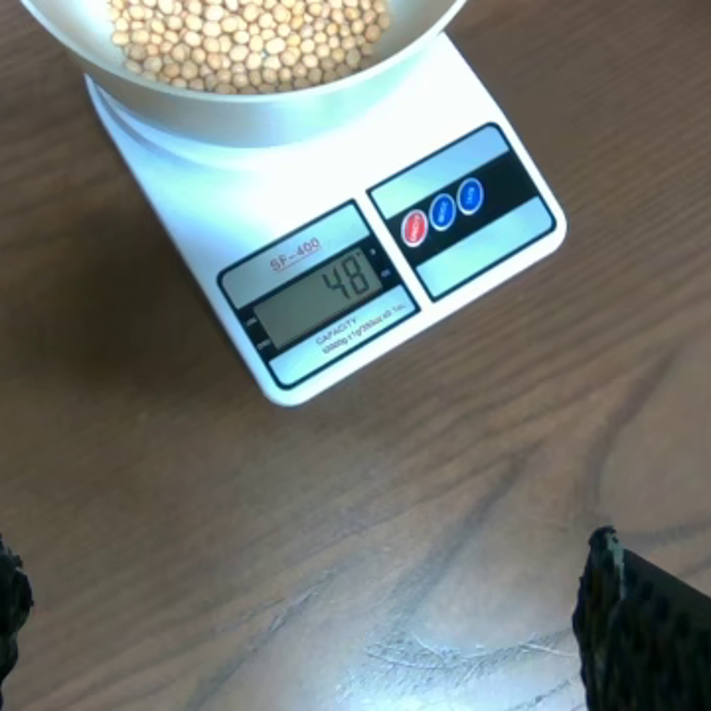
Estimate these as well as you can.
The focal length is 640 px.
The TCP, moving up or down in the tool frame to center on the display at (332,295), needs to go 0.023 m down.
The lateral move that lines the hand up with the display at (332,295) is 0.011 m right.
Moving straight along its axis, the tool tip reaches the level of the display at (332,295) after 0.181 m.
